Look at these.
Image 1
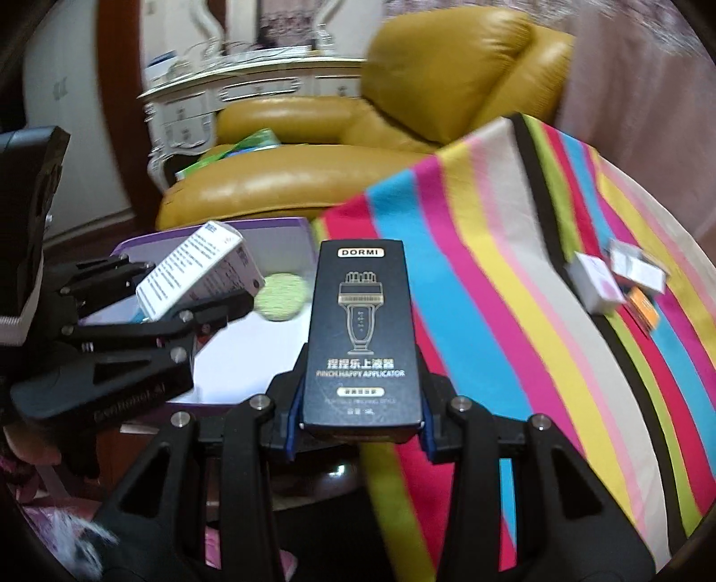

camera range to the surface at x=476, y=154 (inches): 11
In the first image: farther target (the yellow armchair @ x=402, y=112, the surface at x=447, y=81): yellow armchair @ x=402, y=112
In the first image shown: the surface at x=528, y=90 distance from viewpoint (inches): 12
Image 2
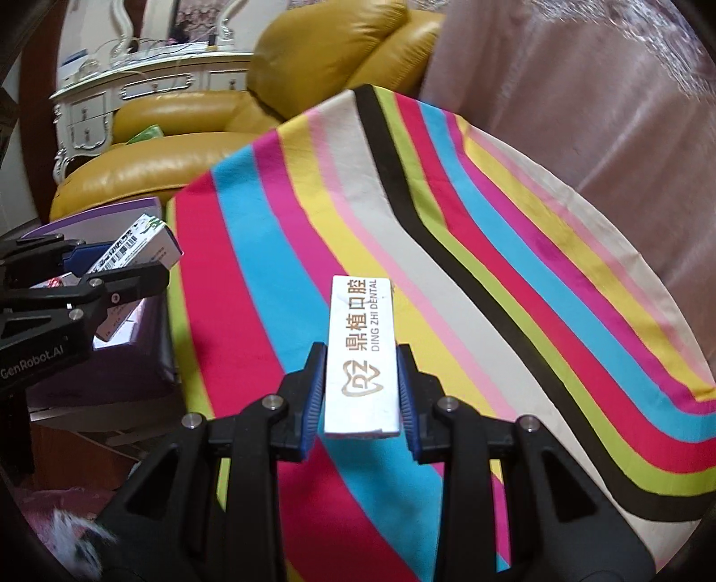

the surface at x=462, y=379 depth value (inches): 8
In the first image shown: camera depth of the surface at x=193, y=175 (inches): 12
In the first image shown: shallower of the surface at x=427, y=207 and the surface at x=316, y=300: surface at x=316, y=300
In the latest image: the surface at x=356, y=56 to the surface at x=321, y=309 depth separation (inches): 6
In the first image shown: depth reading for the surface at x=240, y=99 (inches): 31
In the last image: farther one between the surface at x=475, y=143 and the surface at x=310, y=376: surface at x=475, y=143
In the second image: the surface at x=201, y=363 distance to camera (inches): 6
